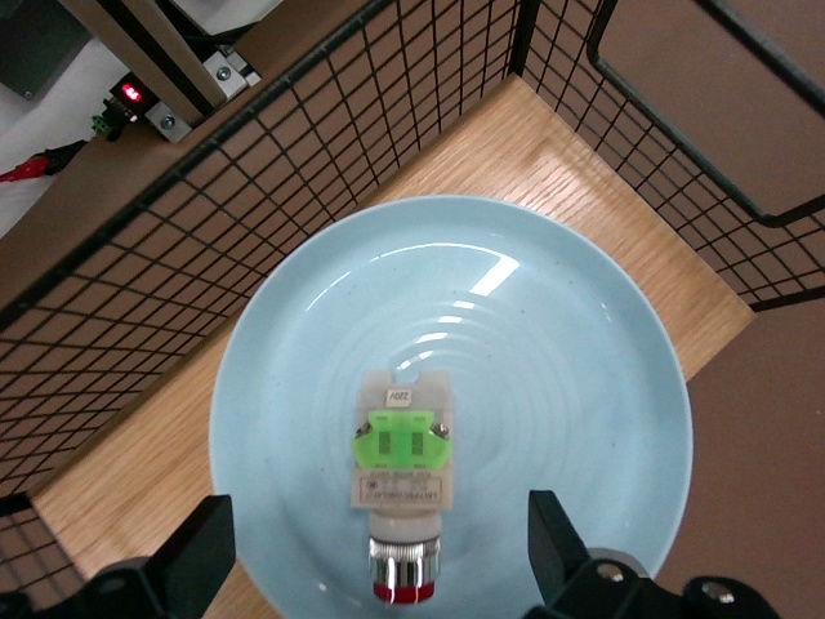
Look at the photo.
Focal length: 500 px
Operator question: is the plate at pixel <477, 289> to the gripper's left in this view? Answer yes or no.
No.
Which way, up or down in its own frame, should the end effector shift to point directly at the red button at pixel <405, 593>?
Down.
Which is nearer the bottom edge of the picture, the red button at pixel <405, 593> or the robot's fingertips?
The red button at pixel <405, 593>.
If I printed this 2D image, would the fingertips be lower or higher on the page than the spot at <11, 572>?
Higher.
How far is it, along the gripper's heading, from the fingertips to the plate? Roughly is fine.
58 millimetres.
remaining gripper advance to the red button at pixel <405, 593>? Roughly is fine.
9 millimetres.
